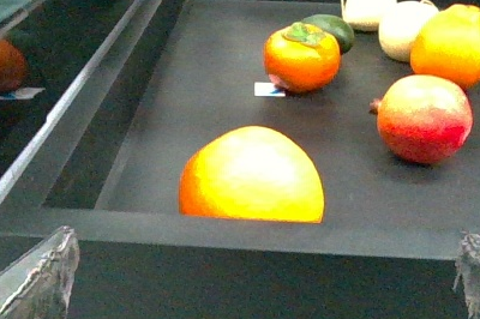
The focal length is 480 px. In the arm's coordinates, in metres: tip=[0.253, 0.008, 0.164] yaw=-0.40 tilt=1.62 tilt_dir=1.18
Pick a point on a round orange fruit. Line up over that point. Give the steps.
Round orange fruit: pixel (251, 173)
Going straight down, the gripper lands: below the image
Error right in the image ≈ 0.010 m
Error up in the image ≈ 0.169 m
Image right, in the arm's axes = (cos(yaw), sin(yaw)) = (cos(-0.40), sin(-0.40)) = (0.921, -0.389)
Image up, in the arm's axes = (-sin(yaw), cos(yaw)) = (0.389, 0.921)
Move = error right · image right + error up · image up = 0.010 · (0.921, -0.389) + 0.169 · (0.389, 0.921) = (0.075, 0.152) m
New position = tip + move = (0.253, 0.008) + (0.075, 0.152) = (0.328, 0.160) m
Distance to move = √(0.075² + 0.152²) = 0.169 m
Already lined up (within 0.02 m)? 0.169 ≥ 0.02, so no
